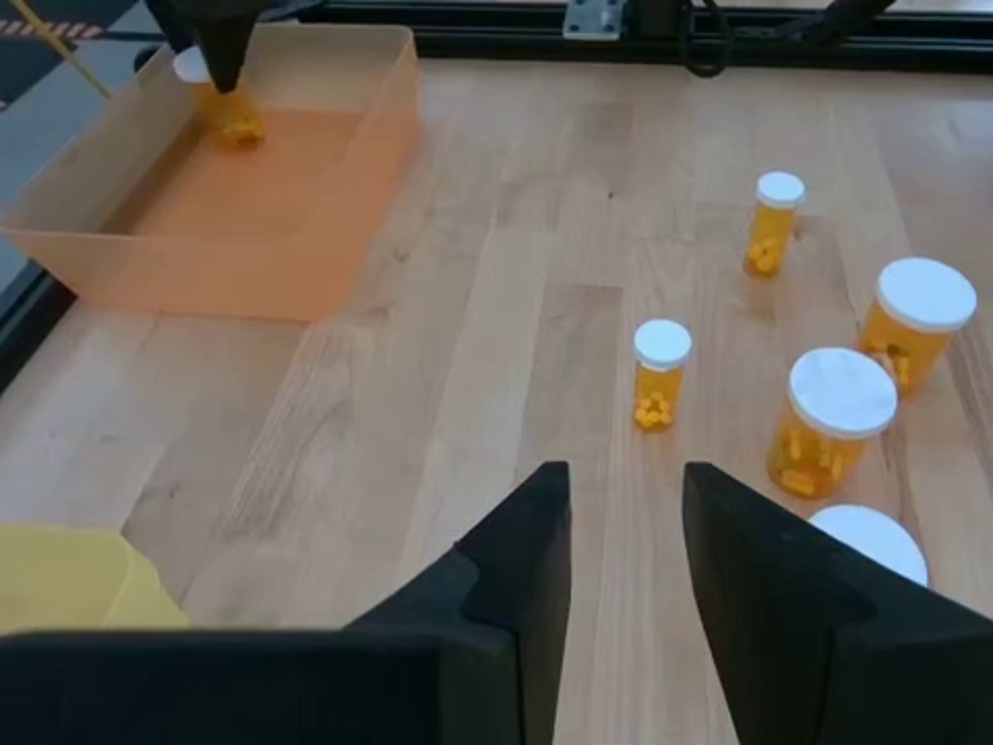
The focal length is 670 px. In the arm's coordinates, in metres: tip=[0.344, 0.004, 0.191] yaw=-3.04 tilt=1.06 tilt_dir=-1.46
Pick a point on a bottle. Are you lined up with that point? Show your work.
Bottle: pixel (840, 406)
Where the gripper would land if lowered straight down: below the image
Offset right in the image ≈ 0.101 m
Offset up in the image ≈ 0.117 m
Image right, in the arm's axes = (cos(yaw), sin(yaw)) = (cos(-3.04), sin(-3.04)) = (-0.995, -0.101)
Image up, in the arm's axes = (-sin(yaw), cos(yaw)) = (0.101, -0.995)
Move = offset right × image right + offset up × image up = 0.101 × (-0.995, -0.101) + 0.117 × (0.101, -0.995) = (-0.089, -0.127) m
Goal = tip + move = (0.344, 0.004) + (-0.089, -0.127) = (0.255, -0.123) m
Length of the move = √((-0.089)² + (-0.127)²) = 0.155 m
Lined up (within 0.02 m)? 0.155 ≥ 0.02, so no
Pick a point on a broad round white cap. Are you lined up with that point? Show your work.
Broad round white cap: pixel (923, 288)
Where the gripper would land if lowered straight down: below the image
Offset right in the image ≈ 0.159 m
Offset up in the image ≈ 0.187 m
Image right, in the arm's axes = (cos(yaw), sin(yaw)) = (cos(-3.04), sin(-3.04)) = (-0.995, -0.101)
Image up, in the arm's axes = (-sin(yaw), cos(yaw)) = (0.101, -0.995)
Move = offset right × image right + offset up × image up = 0.159 × (-0.995, -0.101) + 0.187 × (0.101, -0.995) = (-0.139, -0.202) m
Goal = tip + move = (0.344, 0.004) + (-0.139, -0.202) = (0.205, -0.198) m
Length of the move = √((-0.139)² + (-0.202)²) = 0.245 m
Lined up (within 0.02 m)? 0.245 ≥ 0.02, so no
